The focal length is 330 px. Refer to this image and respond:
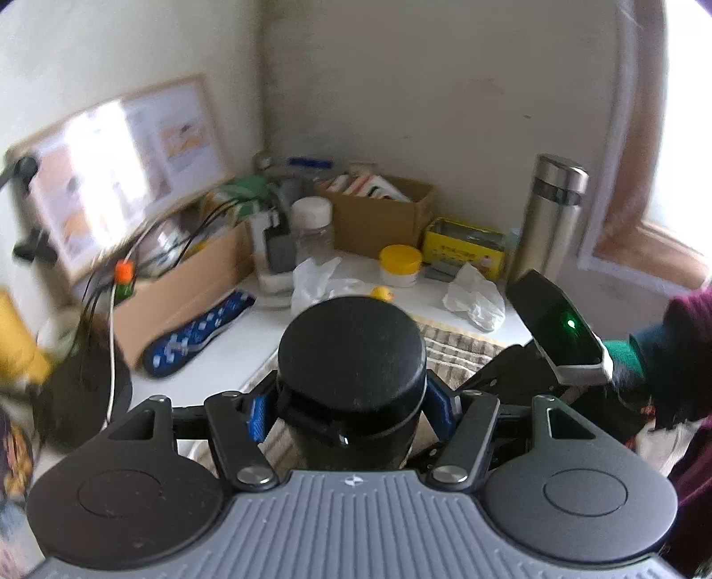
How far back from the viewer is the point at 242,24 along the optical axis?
50.8cm

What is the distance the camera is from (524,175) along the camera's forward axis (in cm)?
51.0

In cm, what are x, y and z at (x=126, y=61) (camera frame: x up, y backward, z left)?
(38.3, -34.5, 36.7)

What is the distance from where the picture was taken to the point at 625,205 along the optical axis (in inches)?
16.92

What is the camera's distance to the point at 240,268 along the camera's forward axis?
1.712 feet

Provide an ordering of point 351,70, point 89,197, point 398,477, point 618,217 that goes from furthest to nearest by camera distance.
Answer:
point 351,70 → point 618,217 → point 89,197 → point 398,477

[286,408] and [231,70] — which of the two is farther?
[231,70]

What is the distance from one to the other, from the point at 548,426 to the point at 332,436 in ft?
0.215

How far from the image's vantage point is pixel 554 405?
78 millimetres

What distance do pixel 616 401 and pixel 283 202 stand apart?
63.9 cm

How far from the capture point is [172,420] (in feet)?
0.253

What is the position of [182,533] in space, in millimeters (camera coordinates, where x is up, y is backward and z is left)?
(-41, -41, 29)

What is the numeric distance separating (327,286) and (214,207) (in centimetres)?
25.4

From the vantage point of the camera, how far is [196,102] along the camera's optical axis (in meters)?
0.485

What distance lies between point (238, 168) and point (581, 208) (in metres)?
0.713

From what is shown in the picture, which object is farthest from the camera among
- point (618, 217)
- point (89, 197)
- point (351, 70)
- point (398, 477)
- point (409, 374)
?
point (351, 70)

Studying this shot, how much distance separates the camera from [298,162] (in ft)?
1.995

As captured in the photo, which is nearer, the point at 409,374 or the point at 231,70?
the point at 409,374

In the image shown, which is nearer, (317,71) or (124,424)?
(124,424)

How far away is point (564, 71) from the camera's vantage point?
0.371 metres

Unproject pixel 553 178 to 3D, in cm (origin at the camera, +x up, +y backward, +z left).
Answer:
(15.9, -37.1, -27.4)

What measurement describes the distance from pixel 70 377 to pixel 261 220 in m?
0.390

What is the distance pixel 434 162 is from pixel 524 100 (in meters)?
0.211
